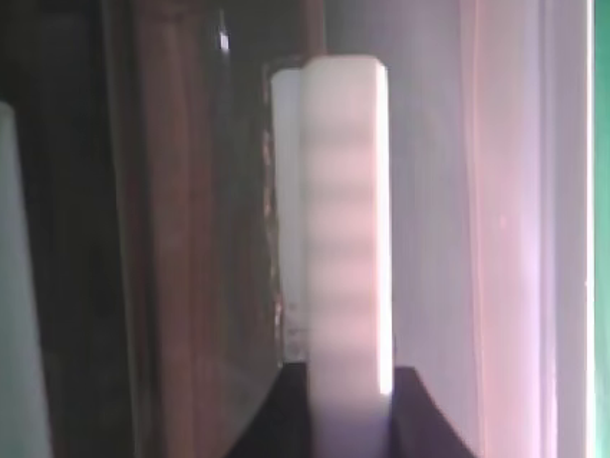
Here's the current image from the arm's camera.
- Range to the spot at <327, 399> in millimeters? No need to be exact. Just the number.
= 99
- Range to the spot at <602, 270> in millimeters? No need to be exact. Just the number.
= 443
- Range to the spot at <316, 414> in millimeters? No need to be exact. Just the number.
= 100
- Range to the spot at <600, 25> in millimeters? No need to be exact. Just the number.
= 427
- Range to the spot at <317, 405> in millimeters? No need to be exact. Just the number.
= 99
- Range to the spot at <312, 415> in millimeters? No need to be exact. Just the number.
= 100
- Distance of the spot at <312, 415> relative to the spot at <600, 25> in millimeters? No need to be exact. Just the number.
= 404
